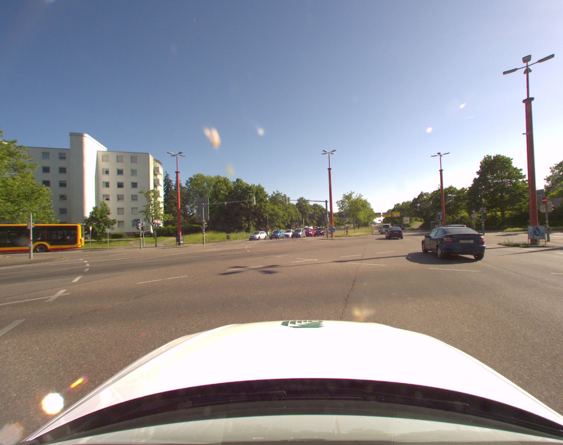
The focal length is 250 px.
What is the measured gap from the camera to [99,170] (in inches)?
2216

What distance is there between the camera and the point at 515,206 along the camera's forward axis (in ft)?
147

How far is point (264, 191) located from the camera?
62832 mm

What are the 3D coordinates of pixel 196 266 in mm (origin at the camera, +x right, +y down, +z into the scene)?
(-3518, 1819, 11007)

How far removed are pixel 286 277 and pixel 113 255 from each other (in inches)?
731

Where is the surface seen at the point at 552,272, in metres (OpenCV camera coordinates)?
(7.92, 1.45, 6.87)

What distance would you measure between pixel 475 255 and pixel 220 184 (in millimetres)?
72047

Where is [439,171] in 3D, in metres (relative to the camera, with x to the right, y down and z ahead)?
(25.14, -7.91, 38.66)

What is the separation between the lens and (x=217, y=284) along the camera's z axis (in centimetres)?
707

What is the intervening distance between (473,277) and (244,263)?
8.05 m

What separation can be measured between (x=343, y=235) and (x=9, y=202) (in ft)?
141

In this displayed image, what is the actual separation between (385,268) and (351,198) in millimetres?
64803

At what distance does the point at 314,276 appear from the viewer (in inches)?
301

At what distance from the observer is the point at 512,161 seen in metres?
42.1

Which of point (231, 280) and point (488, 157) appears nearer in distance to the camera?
point (231, 280)

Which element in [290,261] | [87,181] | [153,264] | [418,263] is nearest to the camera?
[418,263]

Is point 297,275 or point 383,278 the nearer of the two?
point 383,278

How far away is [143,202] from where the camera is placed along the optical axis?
57.8 m

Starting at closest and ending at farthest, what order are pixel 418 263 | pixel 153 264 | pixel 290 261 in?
pixel 418 263 < pixel 290 261 < pixel 153 264

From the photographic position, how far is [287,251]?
16.3 meters

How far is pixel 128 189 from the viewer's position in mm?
57270

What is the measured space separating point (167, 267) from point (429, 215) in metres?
79.0

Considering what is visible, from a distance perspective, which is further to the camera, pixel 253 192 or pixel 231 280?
pixel 253 192
